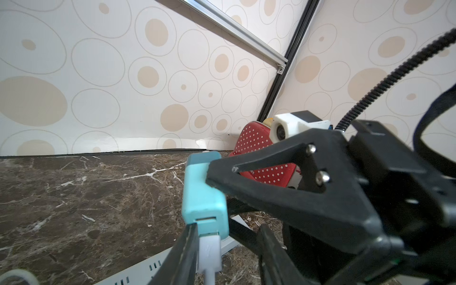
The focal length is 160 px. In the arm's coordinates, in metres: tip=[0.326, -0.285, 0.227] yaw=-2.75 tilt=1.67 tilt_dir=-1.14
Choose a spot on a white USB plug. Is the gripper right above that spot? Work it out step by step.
White USB plug: at (209, 254)
Going straight down, the gripper lands at: (226, 232)
Offset right in the picture ≈ -0.006 m
Offset up in the picture ≈ -0.007 m
Picture right, in the arm's axes = (cos(yaw), sin(yaw)) = (cos(-2.75), sin(-2.75)) = (-0.924, -0.382)
Picture up, in the arm's axes = (-sin(yaw), cos(yaw)) = (0.382, -0.924)
Move = offset right · picture right + offset up · picture up = -0.006 · (-0.924, -0.382) + (-0.007) · (0.382, -0.924) = (0.003, 0.009) m
Target = tip + move = (0.326, -0.285) + (0.003, 0.009) = (0.329, -0.276) m
Distance to move = √(0.003² + 0.009²) = 0.009 m
Lined up (within 0.02 m)? 0.009 < 0.02, so yes
